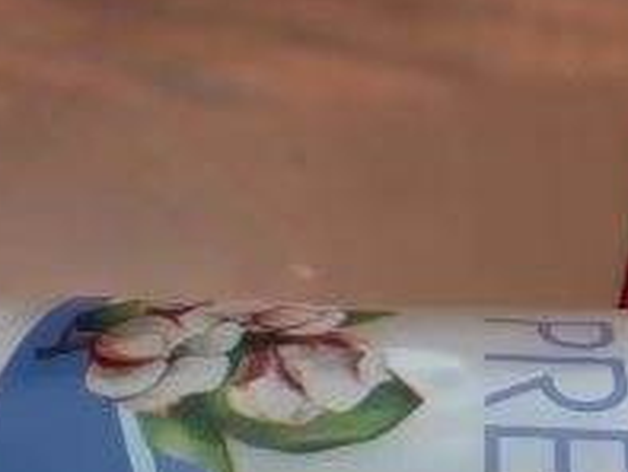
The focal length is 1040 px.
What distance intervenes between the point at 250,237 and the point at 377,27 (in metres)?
0.074

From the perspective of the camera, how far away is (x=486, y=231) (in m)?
0.337

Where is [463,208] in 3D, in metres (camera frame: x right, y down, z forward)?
(0.048, -0.008, 0.334)

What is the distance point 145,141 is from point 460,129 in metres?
0.099

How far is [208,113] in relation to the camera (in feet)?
1.013

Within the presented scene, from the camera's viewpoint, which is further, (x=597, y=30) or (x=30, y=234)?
(x=597, y=30)

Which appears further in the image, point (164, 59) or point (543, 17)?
point (543, 17)

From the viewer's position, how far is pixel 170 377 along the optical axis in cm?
8.6

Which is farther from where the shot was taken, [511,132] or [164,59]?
[511,132]

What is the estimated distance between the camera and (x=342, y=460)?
0.078 m

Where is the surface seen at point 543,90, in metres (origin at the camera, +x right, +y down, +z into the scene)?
(0.073, -0.046, 0.337)

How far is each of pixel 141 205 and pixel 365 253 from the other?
7.1cm

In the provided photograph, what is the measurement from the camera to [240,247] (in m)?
0.315

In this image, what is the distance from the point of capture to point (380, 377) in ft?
0.274

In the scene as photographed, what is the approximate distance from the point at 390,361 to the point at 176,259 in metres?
0.230

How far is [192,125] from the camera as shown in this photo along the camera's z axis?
308 mm

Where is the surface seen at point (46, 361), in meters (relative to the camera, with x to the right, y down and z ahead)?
(-0.023, 0.011, 0.089)

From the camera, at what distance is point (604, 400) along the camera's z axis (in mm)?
80

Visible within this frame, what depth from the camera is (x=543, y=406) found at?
8.0cm

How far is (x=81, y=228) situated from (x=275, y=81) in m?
0.072

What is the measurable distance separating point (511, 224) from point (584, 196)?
1.09 inches
